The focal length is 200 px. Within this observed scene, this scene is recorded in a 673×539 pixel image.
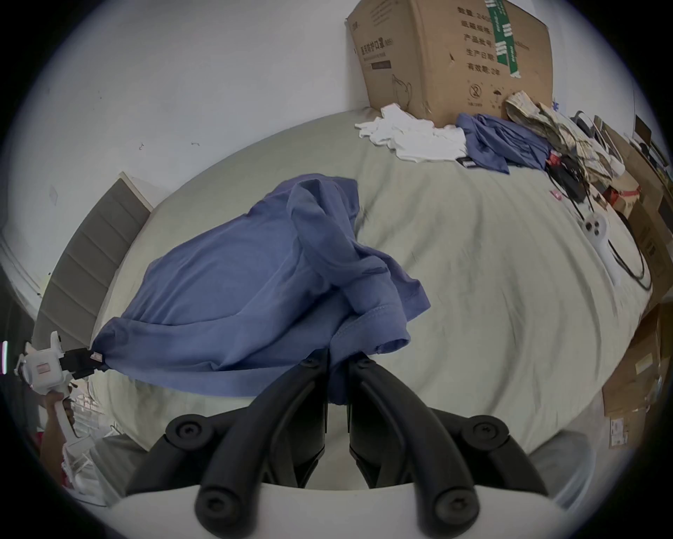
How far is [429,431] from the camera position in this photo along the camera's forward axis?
43 millimetres

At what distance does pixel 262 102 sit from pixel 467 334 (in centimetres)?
111.8

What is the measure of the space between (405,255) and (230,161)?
89.8cm

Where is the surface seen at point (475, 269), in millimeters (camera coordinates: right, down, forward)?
(161, -1, 196)

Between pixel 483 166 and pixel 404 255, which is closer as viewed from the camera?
pixel 404 255

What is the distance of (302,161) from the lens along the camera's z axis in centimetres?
46.3

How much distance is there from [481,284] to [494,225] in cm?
10.4

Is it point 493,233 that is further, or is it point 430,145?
point 430,145

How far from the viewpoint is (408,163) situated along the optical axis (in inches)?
13.43

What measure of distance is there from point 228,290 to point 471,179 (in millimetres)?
446

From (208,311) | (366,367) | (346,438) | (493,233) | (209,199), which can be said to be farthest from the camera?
(209,199)

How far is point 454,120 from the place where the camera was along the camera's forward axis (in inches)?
13.71

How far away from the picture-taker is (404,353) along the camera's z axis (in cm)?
17.1

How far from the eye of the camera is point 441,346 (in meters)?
0.164

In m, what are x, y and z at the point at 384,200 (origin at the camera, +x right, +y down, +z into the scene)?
(0.076, -0.109, 0.294)

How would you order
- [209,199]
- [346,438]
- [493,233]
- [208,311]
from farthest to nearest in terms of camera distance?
[209,199] → [208,311] → [493,233] → [346,438]

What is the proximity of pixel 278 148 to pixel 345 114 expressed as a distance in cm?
37.8

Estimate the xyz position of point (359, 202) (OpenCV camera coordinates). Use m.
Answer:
(0.037, -0.107, 0.304)

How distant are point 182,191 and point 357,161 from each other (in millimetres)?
965

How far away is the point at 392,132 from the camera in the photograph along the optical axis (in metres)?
0.389

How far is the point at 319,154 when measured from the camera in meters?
0.466

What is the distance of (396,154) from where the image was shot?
1.223 ft

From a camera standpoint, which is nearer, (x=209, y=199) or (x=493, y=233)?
(x=493, y=233)
